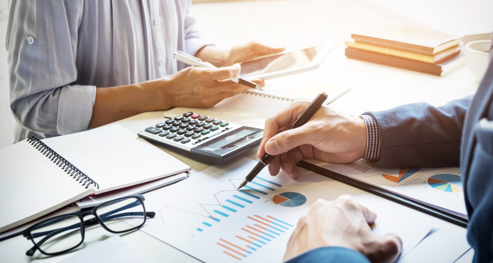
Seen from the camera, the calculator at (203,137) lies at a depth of 0.61 m.
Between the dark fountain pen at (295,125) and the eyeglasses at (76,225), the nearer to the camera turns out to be the eyeglasses.
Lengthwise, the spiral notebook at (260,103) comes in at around 0.26 m.
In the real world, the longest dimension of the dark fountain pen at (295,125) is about 0.14 m.
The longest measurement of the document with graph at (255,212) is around 0.27 m.
